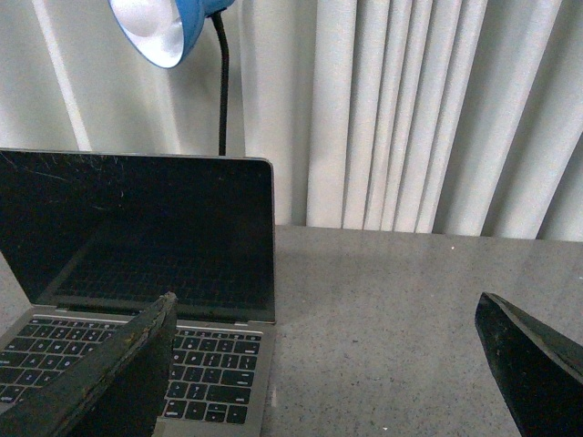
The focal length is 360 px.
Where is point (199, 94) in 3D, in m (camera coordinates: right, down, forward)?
(-0.139, -0.193, 0.540)

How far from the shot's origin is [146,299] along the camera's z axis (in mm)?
417

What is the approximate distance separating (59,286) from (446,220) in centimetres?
58.7

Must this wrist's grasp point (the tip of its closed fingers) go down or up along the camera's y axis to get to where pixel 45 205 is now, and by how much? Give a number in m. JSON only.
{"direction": "up", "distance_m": 0.039}

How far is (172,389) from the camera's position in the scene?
351 millimetres

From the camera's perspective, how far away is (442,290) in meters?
0.492

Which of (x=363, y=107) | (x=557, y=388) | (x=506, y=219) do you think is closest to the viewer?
(x=557, y=388)

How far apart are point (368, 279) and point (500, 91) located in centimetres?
31.4

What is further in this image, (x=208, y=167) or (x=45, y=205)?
(x=45, y=205)

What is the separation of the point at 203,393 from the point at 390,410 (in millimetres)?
179

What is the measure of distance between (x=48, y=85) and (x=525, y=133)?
74.4 cm

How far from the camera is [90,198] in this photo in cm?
33.1

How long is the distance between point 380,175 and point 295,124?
15.2 centimetres

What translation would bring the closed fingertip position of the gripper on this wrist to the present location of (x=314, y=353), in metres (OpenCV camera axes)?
(0.017, 0.122, 0.299)

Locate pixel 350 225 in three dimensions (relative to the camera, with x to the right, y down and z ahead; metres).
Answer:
(0.100, 0.004, 0.623)

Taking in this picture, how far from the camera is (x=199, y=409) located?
334 mm

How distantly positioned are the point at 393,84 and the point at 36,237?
0.455 metres

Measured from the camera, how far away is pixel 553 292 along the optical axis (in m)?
0.490

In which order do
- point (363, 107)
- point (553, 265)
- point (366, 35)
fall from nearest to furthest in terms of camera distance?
point (366, 35) < point (363, 107) < point (553, 265)

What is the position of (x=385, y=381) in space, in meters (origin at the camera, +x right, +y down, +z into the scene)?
(0.096, 0.163, 0.369)

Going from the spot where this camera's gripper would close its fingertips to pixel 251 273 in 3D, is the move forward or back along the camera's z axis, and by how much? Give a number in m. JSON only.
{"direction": "forward", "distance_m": 0.281}

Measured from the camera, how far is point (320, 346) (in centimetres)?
40.8

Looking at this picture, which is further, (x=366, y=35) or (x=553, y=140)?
(x=553, y=140)

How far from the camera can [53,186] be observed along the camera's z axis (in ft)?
1.070

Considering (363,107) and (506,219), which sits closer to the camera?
(363,107)

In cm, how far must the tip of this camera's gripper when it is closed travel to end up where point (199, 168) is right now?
23.4

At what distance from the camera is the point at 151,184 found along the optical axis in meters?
0.319
